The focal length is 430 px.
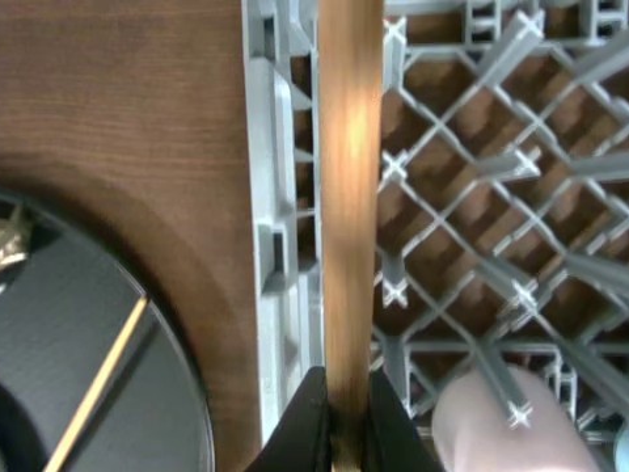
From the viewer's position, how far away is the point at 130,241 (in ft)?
0.97

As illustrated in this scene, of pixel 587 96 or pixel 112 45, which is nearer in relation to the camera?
pixel 587 96

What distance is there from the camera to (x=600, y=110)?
0.23m

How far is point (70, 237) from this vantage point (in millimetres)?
297

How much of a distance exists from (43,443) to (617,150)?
1.412ft

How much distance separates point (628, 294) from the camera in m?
0.18

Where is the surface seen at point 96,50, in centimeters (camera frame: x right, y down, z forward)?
(-14.2, -12.2, 28.8)

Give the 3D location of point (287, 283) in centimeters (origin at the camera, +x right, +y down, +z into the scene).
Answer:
(-1.2, 2.2, 19.6)

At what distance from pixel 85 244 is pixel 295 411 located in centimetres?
25.5

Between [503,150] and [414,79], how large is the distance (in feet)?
0.23

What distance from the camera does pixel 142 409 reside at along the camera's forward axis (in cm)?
30.4

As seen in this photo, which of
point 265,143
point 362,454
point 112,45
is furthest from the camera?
point 112,45

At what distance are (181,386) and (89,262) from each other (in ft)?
0.34

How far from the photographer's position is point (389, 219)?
10.36 inches

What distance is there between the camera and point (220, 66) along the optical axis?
0.28 meters

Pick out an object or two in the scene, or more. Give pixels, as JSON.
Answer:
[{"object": "held chopstick", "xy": [350, 197]}]

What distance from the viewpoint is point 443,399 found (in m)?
0.24

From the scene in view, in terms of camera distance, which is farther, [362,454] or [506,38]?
[506,38]
